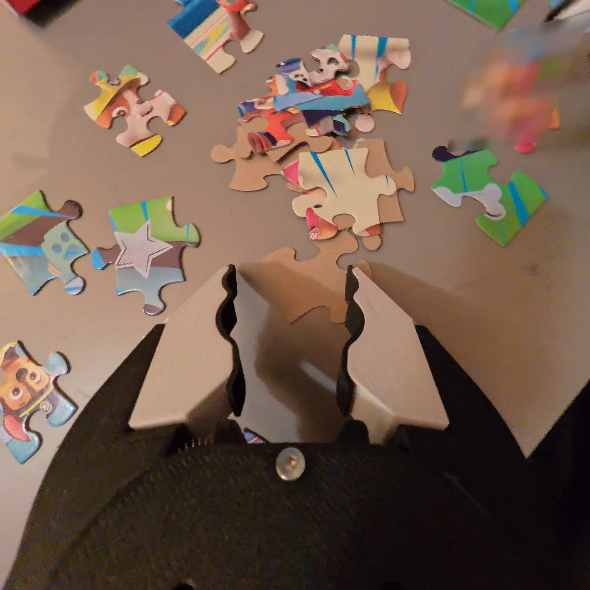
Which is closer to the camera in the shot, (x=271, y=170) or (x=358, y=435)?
(x=358, y=435)

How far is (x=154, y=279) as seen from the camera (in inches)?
6.17

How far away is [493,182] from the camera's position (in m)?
0.158

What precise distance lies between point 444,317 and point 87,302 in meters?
0.222

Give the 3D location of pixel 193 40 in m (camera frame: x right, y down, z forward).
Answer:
(-0.073, -0.182, 0.176)

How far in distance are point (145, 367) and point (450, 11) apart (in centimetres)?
28.7

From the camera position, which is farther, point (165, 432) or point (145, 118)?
point (145, 118)

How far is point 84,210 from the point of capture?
0.164 metres

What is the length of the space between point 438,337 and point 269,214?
129 millimetres

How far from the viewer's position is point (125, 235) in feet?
0.527

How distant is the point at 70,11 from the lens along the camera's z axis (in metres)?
0.182

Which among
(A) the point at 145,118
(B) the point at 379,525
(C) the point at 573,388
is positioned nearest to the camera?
(B) the point at 379,525

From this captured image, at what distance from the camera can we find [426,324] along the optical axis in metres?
0.149

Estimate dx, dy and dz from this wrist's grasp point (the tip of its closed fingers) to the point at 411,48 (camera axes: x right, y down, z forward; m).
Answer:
(0.080, -0.157, 0.019)

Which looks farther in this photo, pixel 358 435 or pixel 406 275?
pixel 406 275

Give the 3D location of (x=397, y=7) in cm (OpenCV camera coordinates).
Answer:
(7.2, -20.4, 17.6)

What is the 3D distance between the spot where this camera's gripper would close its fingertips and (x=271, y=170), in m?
0.071

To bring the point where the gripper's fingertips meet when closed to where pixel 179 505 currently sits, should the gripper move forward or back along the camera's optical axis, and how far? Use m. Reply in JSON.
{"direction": "back", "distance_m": 0.108}

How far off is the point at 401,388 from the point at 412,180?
0.468 feet

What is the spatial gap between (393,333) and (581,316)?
0.147m

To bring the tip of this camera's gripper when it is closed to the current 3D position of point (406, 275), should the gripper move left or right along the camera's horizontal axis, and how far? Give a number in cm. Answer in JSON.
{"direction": "right", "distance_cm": 6.9}

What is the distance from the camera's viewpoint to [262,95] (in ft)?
0.561

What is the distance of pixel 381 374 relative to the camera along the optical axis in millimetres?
73

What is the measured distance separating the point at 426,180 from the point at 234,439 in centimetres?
17.9

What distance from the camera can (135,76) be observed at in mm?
174

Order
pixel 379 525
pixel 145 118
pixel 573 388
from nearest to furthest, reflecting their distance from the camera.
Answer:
1. pixel 379 525
2. pixel 573 388
3. pixel 145 118

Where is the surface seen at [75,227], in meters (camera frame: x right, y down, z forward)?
(-0.145, -0.044, 0.163)
